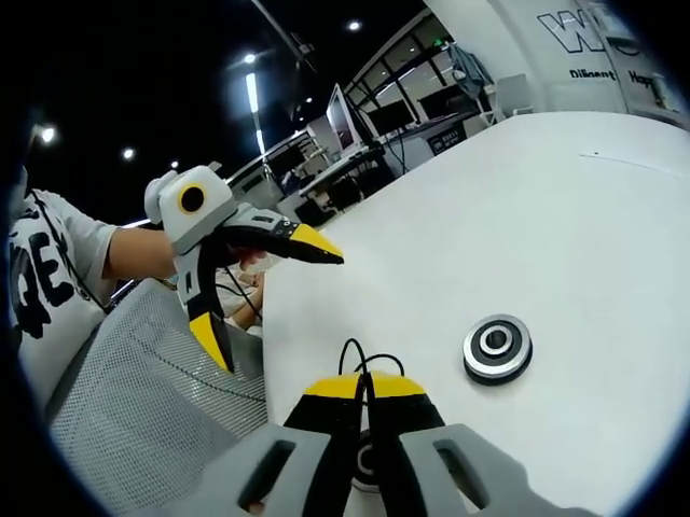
Looking through the camera, the wheel at (496, 348) is about 10.3 centimeters away.
The image puts the spot at pixel (455, 100) at a depth of 168.5 centimeters.
Between the spot at pixel (248, 442) and the spot at pixel (198, 178), the object deeper in the scene is the spot at pixel (198, 178).
Measured from the camera, the spot at pixel (204, 269) sits behind the spot at pixel (510, 324) by 6.4 centimeters.
The straight-line distance between the spot at pixel (460, 111) and the spot at pixel (198, 178) is 241.1 centimeters.
When the spot at pixel (460, 111) and the spot at pixel (439, 336) are compared by distance to the camera, the closer is the spot at pixel (439, 336).
The actual distance between the spot at pixel (204, 269) and the wheel at (496, 348) is close to 22.9 centimeters.
